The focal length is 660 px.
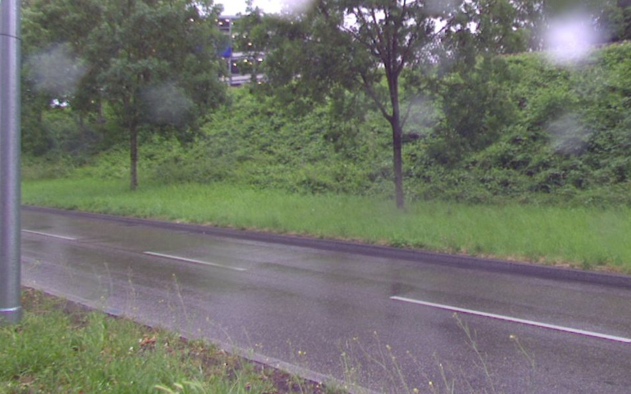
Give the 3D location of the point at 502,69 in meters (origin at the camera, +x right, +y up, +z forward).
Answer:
(4.27, 2.83, 14.41)

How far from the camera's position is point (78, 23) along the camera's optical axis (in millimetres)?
25613

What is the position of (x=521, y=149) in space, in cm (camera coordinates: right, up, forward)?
(671, 150, 2066)

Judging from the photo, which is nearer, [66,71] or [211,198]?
[211,198]

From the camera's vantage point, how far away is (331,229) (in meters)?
14.5

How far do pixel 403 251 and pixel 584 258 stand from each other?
11.1ft

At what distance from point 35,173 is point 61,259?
35720mm

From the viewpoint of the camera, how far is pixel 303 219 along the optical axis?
1642 centimetres

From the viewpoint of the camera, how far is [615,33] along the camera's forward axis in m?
43.2

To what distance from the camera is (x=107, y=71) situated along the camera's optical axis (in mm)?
27762

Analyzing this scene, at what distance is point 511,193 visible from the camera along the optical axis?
18.6m

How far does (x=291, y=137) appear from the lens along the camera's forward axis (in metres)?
31.3

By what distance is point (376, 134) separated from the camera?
26.8 meters

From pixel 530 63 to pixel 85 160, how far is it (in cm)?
3112

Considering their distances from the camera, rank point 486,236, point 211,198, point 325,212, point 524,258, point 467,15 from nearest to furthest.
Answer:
point 524,258 < point 486,236 < point 467,15 < point 325,212 < point 211,198

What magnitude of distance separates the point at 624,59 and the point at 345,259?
52.9 ft

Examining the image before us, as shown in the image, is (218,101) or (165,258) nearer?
(165,258)

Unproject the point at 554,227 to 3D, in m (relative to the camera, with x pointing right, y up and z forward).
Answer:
(4.85, -0.61, 12.91)

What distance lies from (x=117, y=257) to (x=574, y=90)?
56.1 feet

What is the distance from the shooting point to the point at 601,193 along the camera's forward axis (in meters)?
15.9

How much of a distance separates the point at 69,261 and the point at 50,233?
555 centimetres

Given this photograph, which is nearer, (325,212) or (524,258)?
(524,258)

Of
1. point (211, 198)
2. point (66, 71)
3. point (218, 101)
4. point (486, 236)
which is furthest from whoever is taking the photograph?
point (66, 71)
